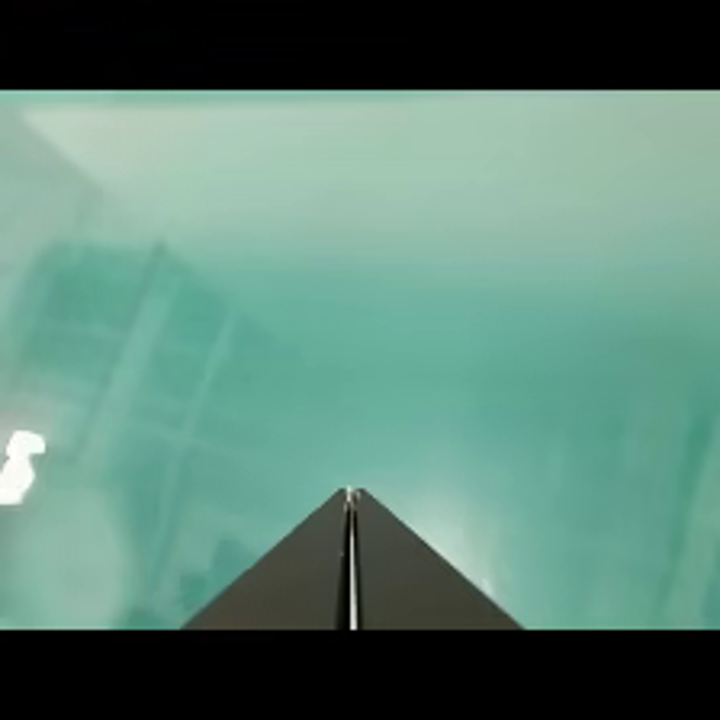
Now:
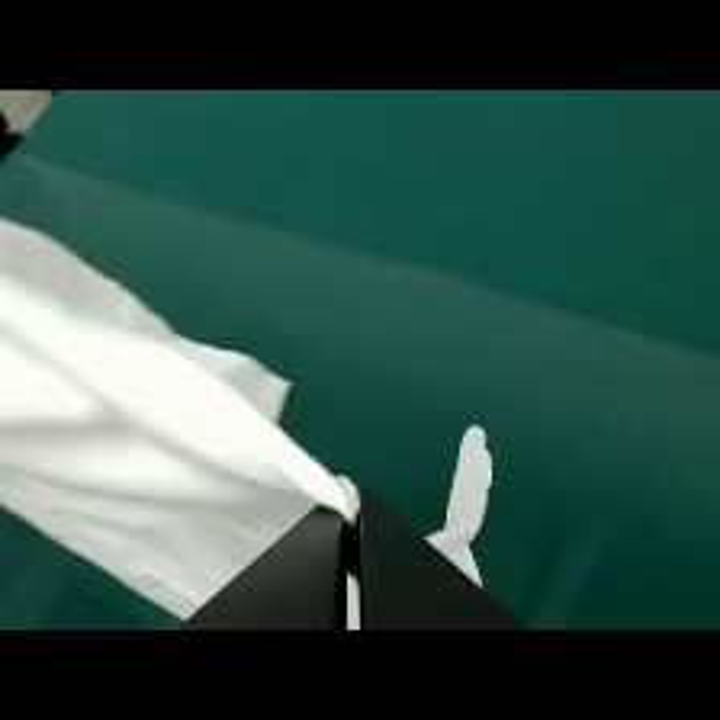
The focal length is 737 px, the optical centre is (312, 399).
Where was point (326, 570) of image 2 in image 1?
on the gripper
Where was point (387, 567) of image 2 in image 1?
on the gripper
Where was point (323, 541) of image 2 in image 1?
on the gripper
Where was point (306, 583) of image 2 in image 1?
on the gripper
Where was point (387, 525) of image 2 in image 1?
on the gripper
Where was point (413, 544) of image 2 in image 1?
on the gripper
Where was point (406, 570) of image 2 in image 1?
on the gripper
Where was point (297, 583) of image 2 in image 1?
on the gripper
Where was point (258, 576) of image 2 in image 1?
on the gripper
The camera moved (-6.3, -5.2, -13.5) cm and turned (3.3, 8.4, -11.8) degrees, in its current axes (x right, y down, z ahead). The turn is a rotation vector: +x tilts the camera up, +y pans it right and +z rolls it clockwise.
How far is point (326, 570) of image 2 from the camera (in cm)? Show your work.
Match in image 1: it moves with the camera, so can't triangulate
Depth by eye ~ 12.3 cm
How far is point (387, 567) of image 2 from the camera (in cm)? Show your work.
Match in image 1: it moves with the camera, so can't triangulate
Depth by eye ~ 12.8 cm
